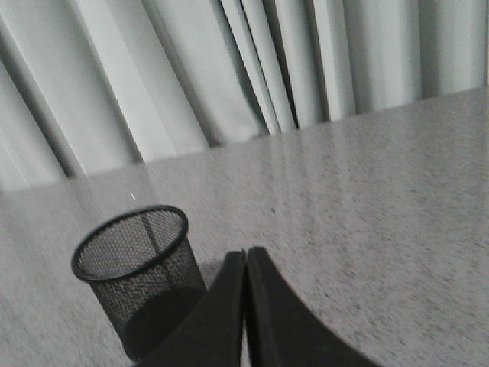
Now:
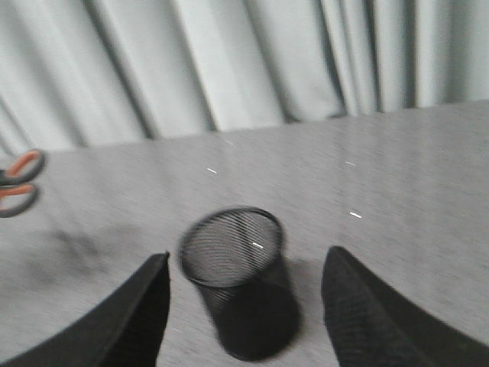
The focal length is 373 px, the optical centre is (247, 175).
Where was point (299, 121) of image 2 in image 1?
[222, 144]
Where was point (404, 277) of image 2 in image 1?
[322, 261]
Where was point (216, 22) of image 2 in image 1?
[127, 51]
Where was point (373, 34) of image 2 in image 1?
[280, 57]
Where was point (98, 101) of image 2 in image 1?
[7, 141]
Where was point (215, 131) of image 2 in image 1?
[138, 162]
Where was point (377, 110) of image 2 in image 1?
[294, 127]
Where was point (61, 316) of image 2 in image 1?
out of view
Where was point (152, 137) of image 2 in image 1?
[71, 175]
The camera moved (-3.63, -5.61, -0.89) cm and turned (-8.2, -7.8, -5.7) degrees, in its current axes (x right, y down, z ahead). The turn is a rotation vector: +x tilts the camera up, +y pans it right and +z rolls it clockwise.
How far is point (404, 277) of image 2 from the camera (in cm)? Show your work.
Same point in image 1: (322, 261)
Lens distortion: small
With the camera's turn undone = (322, 261) rotated by (8.2, 7.8, 5.7) degrees = (368, 218)
Disparity in y = 218 − 277 = -59 px
Pixels from centre = 218 − 175 = 43 px
Depth = (focal length × move down − pixels from centre × move ahead) ÷ disparity = (373 × (-5.61) − 43 × (-0.89)) ÷ (-59) = (-2092.53 − (-38.27)) ÷ (-59) = -2054.26 ÷ (-59) = 34.8 cm
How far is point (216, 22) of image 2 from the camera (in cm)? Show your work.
Same point in image 1: (127, 51)
Lens distortion: small
With the camera's turn undone = (127, 51) rotated by (8.2, 7.8, 5.7) degrees = (191, -16)
Disparity in y = -16 − 22 = -38 px
Pixels from centre = -16 − 175 = -191 px
Depth = (focal length × move down − pixels from centre × move ahead) ÷ disparity = (373 × (-5.61) − (-191) × (-0.89)) ÷ (-38) = (-2092.53 − 169.99) ÷ (-38) = -2262.52 ÷ (-38) = 59.5 cm
